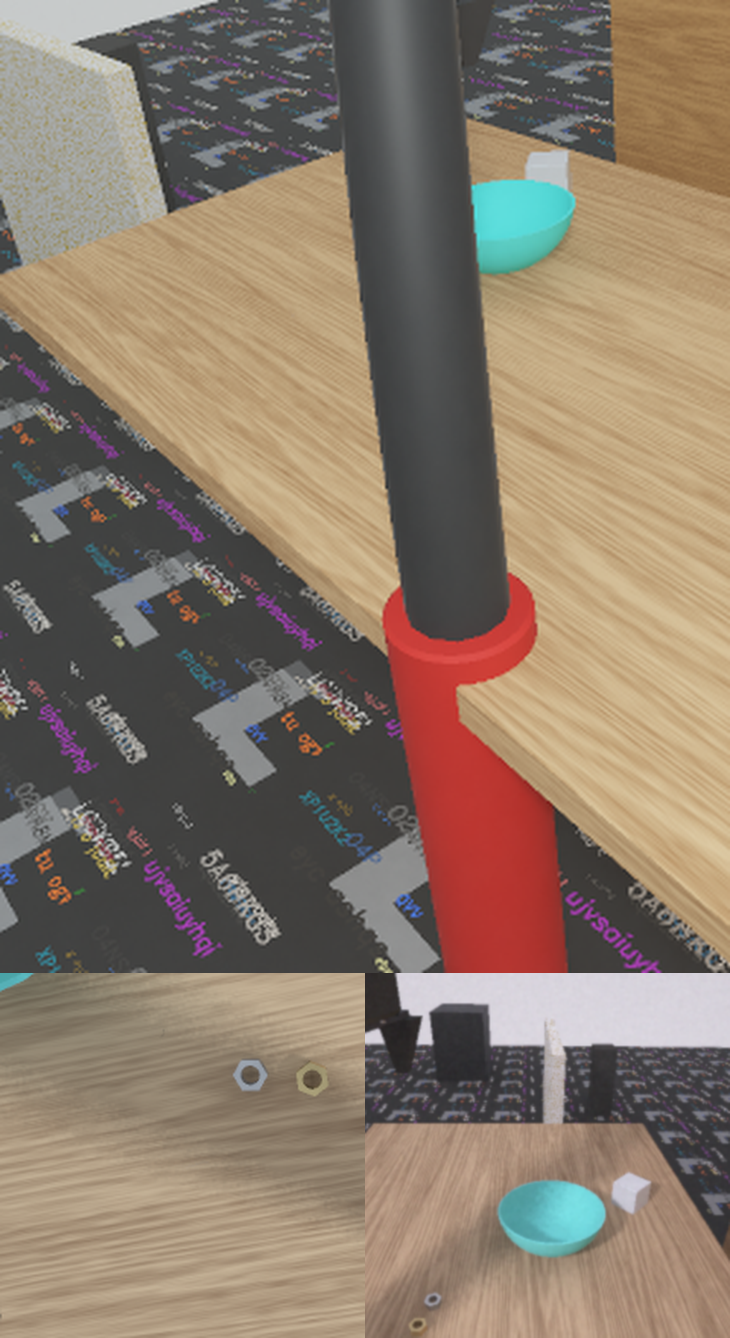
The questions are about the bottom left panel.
Of the spot at 22,1255 and the spot at 218,997, the one sitting further away is the spot at 22,1255.
A straight line from the spot at 22,1255 to the nut at 312,1088 would be 0.197 m long.
The distance from the camera to the nut at 312,1088 comes out to 0.372 m.
The distance between the lens and the spot at 238,1126 is 0.393 m.
